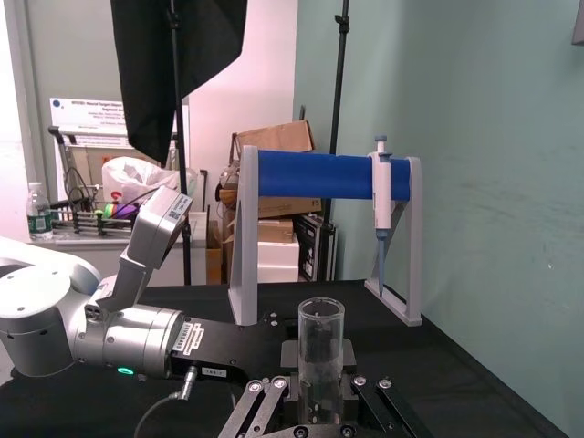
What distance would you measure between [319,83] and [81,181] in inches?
53.16

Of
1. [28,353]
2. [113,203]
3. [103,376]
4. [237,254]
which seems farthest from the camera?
[113,203]

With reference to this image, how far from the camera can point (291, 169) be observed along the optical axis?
54.2 cm

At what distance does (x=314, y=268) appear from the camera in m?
1.711

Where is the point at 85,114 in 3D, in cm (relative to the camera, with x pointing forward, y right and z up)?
(245.7, -145.0, 76.1)

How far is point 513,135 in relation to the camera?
2.569ft

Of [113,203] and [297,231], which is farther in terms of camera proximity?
[297,231]

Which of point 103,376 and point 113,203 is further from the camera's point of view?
point 113,203

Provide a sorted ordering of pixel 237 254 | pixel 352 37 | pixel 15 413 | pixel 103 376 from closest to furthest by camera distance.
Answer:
pixel 15 413
pixel 103 376
pixel 237 254
pixel 352 37

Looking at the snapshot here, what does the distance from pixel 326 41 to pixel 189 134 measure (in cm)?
113.2

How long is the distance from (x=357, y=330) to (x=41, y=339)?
1.420 ft

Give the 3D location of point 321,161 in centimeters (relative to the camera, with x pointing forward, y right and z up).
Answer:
(55.6, 4.0, 9.7)

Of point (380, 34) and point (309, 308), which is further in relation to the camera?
point (380, 34)

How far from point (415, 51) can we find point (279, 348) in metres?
1.127

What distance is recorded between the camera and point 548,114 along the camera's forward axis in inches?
27.65

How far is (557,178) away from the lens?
2.247ft

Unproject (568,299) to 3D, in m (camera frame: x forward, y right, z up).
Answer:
(0.671, 0.514, -0.142)

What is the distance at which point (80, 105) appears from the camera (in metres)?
2.436

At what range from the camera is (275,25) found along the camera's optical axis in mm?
2487

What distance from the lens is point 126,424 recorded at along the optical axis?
36.8 cm

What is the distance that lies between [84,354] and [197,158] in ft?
7.955

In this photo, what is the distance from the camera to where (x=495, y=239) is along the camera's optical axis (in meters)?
0.838

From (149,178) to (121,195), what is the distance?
115mm
